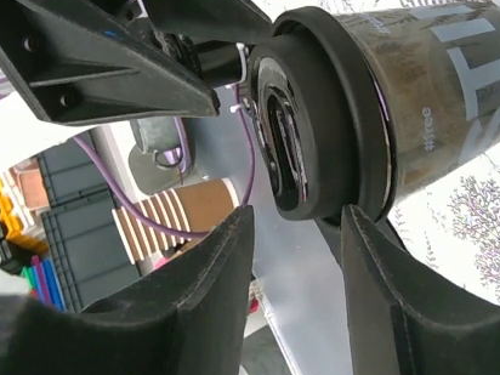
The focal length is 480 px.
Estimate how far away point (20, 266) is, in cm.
230.2
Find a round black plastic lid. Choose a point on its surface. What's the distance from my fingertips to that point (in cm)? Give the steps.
Where the fingertips would meet: at (296, 214), depth ≈ 14.9 cm
Round black plastic lid: at (302, 114), depth ≈ 15.9 cm
Forward = object depth - fingertip depth = 15.9 - 14.9 = 1.0 cm
Right of the fingertips ≈ 0.2 cm
Down from the fingertips ≈ -3.2 cm
Distance = √(forward² + right² + down²) = √(1.0² + 0.2² + (-3.2)²) = 3.4 cm
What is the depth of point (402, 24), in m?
0.178
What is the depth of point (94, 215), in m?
2.364
